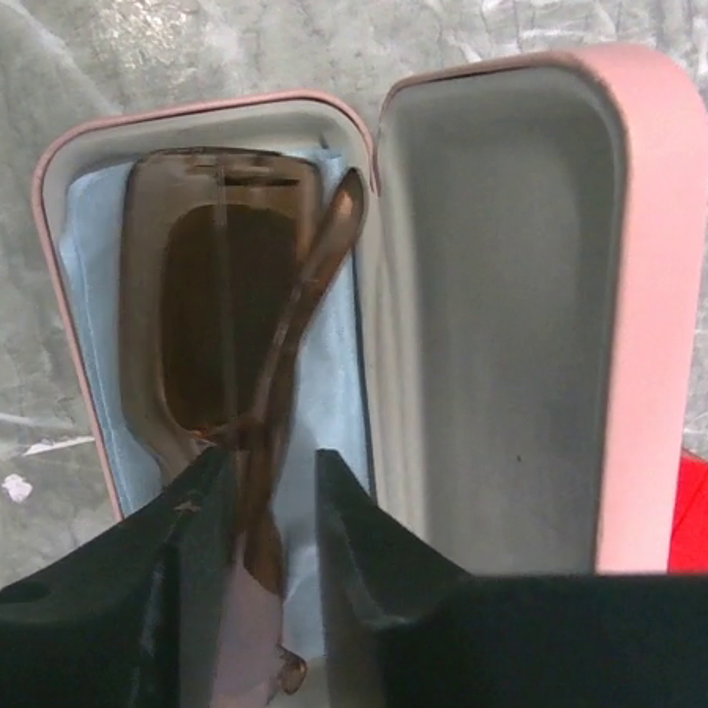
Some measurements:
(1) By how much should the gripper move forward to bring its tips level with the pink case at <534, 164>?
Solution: I'd say 0.3in.
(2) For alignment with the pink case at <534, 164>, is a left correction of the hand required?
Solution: nope
